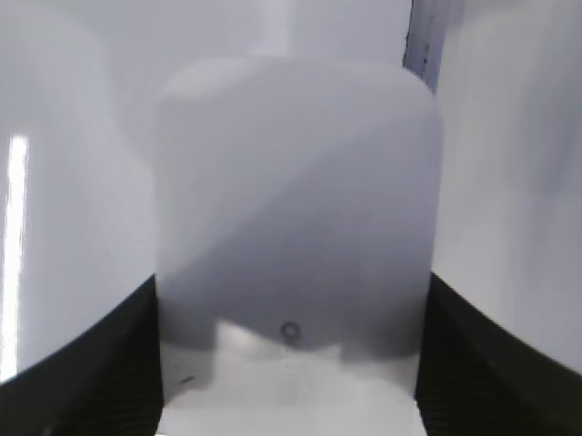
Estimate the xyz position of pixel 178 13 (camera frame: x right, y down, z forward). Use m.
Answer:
(-0.060, -0.099, 0.237)

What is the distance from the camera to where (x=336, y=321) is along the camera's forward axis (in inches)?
4.15

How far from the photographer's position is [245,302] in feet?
0.341

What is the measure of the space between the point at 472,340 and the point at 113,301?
0.737 feet

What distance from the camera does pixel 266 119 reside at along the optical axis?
9.6 cm

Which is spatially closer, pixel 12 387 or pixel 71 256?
pixel 12 387

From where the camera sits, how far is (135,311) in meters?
0.092

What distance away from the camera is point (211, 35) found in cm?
23.8

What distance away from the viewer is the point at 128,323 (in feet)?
0.287

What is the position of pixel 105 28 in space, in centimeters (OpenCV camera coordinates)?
(-10.0, -9.2, 23.9)

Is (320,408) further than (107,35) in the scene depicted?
No

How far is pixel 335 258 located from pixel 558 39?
8.34 inches

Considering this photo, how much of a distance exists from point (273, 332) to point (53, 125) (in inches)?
7.98

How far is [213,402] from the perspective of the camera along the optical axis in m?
0.110

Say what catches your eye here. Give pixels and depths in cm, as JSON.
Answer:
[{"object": "eraser", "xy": [291, 200], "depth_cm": 10.0}]

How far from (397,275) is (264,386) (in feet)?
0.139

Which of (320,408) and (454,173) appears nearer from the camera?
(320,408)

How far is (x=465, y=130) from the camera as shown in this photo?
245 mm
